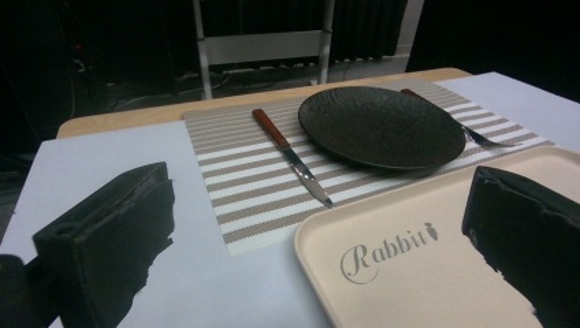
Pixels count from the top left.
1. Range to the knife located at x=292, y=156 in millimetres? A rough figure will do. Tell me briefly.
Maybe 342 millimeters.
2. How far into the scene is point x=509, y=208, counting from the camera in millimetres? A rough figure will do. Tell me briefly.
It's about 70 millimeters away.
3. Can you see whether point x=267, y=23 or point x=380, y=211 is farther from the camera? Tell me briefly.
Point x=267, y=23 is the farther one.
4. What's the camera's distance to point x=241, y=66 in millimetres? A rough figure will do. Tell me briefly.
The camera is 2236 millimeters from point x=241, y=66.
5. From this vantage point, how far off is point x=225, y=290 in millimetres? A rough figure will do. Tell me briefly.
Somewhere near 214 millimeters.
